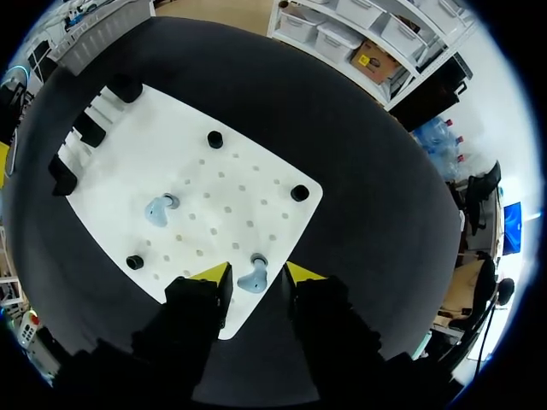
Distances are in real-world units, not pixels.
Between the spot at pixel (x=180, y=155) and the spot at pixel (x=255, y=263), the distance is 4.1 inches.
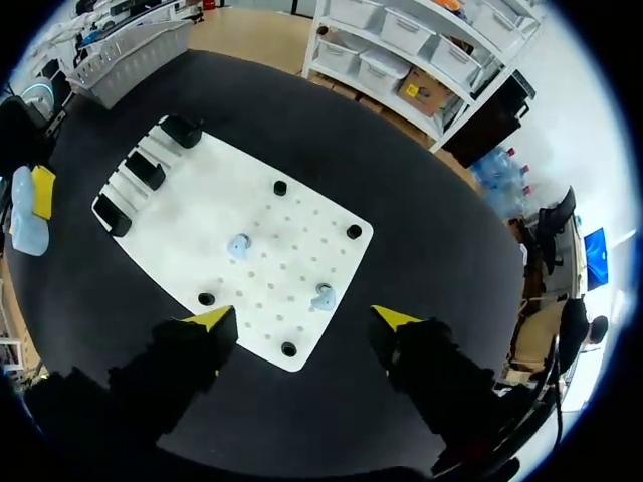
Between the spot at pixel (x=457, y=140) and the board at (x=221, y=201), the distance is 71.1 inches.
